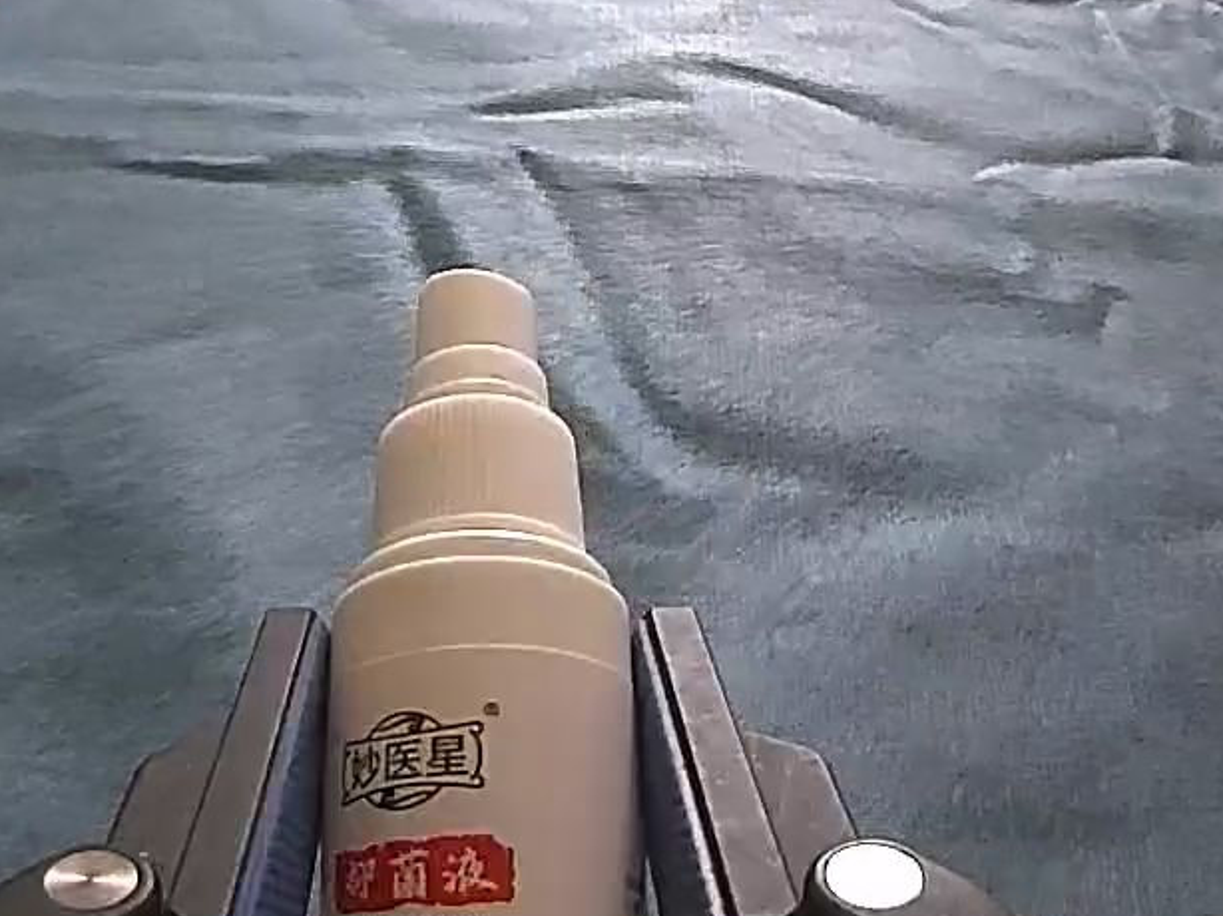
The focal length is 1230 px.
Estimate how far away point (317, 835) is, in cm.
10.2
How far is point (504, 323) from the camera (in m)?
0.139
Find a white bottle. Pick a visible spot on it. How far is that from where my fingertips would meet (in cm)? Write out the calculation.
Where the fingertips would meet: at (479, 644), depth ≈ 13.1 cm
White bottle: at (485, 859), depth ≈ 9.4 cm
Forward = object depth - fingertip depth = 9.4 - 13.1 = -3.7 cm
Right of the fingertips ≈ 0.1 cm
Down from the fingertips ≈ 0.9 cm
Total distance = √(forward² + right² + down²) = √((-3.7)² + 0.1² + 0.9²) = 3.8 cm
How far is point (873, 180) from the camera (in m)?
0.272
